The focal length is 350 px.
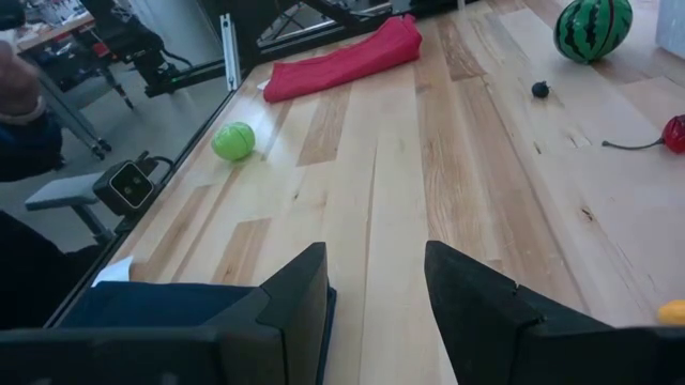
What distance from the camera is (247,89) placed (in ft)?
2.037

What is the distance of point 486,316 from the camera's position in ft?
0.224

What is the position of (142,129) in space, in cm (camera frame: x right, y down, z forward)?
(-174.2, -56.0, 298.1)

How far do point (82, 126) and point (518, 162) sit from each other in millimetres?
3543

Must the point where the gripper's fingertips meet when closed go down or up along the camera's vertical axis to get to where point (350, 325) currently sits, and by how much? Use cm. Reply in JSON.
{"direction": "down", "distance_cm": 6.3}

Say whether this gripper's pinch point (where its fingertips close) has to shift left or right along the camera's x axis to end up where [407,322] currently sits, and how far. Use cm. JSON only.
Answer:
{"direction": "right", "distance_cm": 2.6}

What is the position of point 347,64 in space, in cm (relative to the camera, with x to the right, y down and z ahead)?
(0.4, -19.4, 51.8)

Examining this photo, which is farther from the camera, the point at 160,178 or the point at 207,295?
the point at 160,178

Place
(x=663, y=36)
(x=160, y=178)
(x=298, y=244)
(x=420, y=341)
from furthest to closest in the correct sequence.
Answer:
(x=160, y=178) → (x=663, y=36) → (x=298, y=244) → (x=420, y=341)

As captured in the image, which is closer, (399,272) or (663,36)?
(399,272)

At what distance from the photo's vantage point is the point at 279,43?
0.721 metres

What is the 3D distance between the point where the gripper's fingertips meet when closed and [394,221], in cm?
16.3

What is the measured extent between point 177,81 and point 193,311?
2.181ft

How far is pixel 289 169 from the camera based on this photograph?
375mm

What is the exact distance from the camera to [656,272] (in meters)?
0.183

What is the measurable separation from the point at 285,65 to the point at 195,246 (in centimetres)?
37.8

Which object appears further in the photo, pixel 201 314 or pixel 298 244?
pixel 298 244

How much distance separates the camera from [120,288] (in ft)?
0.932

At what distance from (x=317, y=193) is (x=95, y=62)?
4.023m

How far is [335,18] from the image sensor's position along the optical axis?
64.7cm

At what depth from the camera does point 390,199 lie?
0.291 metres

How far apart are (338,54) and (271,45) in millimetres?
224

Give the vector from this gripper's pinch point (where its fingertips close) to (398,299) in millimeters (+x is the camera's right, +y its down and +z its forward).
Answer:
(23, 48, 109)

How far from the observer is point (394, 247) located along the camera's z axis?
251mm

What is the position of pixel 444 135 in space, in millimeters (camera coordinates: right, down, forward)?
(97, -57, 335)

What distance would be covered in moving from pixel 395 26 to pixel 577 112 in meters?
0.307

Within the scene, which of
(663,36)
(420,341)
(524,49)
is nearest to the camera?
(420,341)
